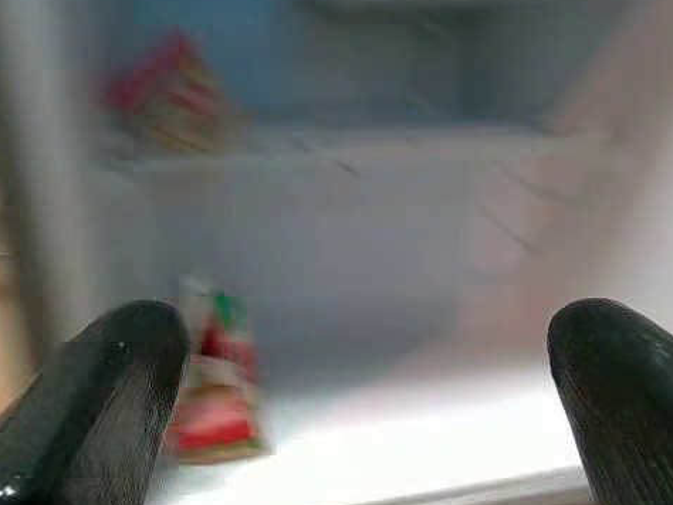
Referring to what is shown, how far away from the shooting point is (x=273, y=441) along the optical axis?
0.38 m

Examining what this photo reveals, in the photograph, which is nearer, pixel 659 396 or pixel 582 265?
pixel 659 396

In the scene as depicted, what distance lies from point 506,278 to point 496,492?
237mm

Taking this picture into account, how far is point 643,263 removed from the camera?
0.41 metres

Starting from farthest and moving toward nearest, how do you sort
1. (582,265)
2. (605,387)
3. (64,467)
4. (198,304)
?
(582,265) → (198,304) → (605,387) → (64,467)

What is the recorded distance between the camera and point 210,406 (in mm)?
339

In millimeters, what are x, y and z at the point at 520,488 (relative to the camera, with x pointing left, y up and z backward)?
(-108, -139, -334)

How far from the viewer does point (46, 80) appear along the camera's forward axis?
0.677ft

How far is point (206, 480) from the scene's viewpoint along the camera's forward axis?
1.117 ft

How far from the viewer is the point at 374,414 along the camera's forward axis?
15.92 inches

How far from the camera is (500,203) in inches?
19.77

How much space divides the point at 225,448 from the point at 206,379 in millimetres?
50

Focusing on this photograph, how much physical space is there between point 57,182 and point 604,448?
0.21 metres

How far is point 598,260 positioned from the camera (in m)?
0.45

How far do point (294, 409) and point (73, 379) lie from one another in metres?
0.35

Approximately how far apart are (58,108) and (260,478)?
0.787ft

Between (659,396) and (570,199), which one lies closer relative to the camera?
(659,396)

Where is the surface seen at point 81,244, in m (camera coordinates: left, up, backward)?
(0.104, 0.003, -0.232)

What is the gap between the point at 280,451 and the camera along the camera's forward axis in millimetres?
367

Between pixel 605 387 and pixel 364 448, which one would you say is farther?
pixel 364 448

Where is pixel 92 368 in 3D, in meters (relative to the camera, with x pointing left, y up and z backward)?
(0.030, -0.014, -0.070)

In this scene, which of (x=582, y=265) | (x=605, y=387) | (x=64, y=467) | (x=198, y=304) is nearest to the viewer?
(x=64, y=467)

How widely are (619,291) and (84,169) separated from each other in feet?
1.25
